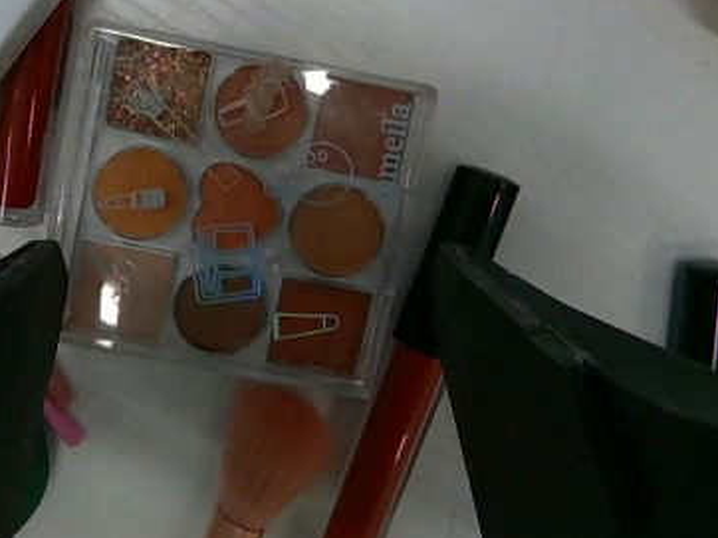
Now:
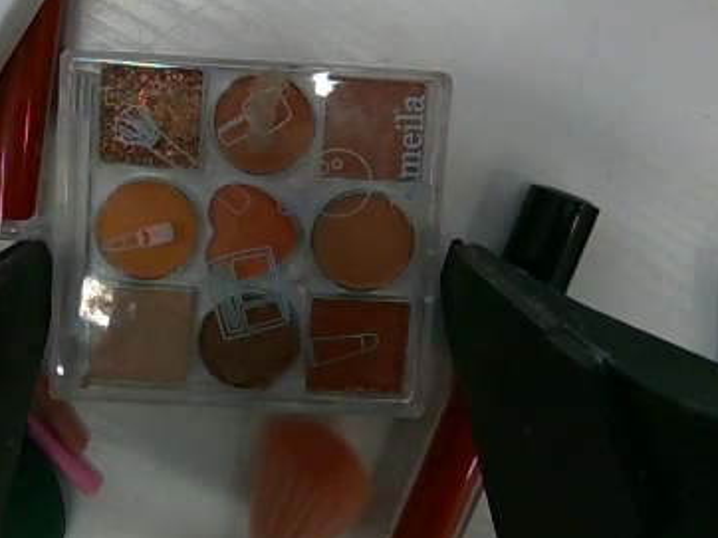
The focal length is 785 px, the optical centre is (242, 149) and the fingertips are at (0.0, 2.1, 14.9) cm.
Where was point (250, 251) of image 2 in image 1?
[232, 225]
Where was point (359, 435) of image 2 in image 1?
[320, 404]
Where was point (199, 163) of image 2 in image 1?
[197, 139]
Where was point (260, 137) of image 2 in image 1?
[256, 122]
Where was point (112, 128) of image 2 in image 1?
[121, 95]
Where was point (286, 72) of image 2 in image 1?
[287, 66]
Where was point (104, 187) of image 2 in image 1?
[106, 149]
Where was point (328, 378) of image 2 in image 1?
[288, 352]
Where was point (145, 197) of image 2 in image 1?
[143, 163]
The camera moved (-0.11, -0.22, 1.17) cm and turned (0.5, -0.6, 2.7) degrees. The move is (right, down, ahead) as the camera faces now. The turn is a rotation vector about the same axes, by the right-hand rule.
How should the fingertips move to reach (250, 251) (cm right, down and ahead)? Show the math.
In image 1: (232, 225)
Lens distortion: small
With the camera's turn undone = (232, 225) rotated by (-0.5, 0.6, -2.7) degrees = (244, 232)
Shift in y = 232 - 251 = -19 px
Pixels from centre = 232 - 149 = 83 px
Depth = (focal length × move down - pixels from centre × move ahead) / shift = (785 × (-0.22) - 83 × 1.17) / (-19) = (-172.7 - 97.11) / (-19) = -269.81 / (-19) = 14.2 cm
Right of the camera = (x - centre x) × depth / focal length = (250 - 242) × 14.2 / 785 = 0.1 cm
Down from the camera = (y - centre y) × depth / focal length = (251 - 149) × 14.2 / 785 = 1.8 cm
From the fingertips = (right, down, depth) - fingertips = (0.1, 1.8, 14.2) - (0.0, 2.1, 14.9) = (0.1, -0.3, -0.7) cm
Would closing now pinch that exact spot? yes
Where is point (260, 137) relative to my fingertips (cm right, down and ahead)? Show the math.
In image 1: (256, 122)
Lens distortion: small
With the camera's turn undone = (256, 122) rotated by (-0.5, 0.6, -2.7) degrees = (263, 128)
Shift in y = 128 - 137 = -9 px, too small to triangulate
Depth ≈ 14.2 cm
Right of the camera = (x - centre x) × depth / focal length = (260 - 242) × 14.2 / 785 = 0.3 cm
Down from the camera = (y - centre y) × depth / focal length = (137 - 149) × 14.2 / 785 = -0.2 cm
From the fingertips = (right, down, depth) - fingertips = (0.3, -0.2, 14.2) - (0.0, 2.1, 14.9) = (0.3, -2.3, -0.7) cm
Would closing now pinch that exact spot? no
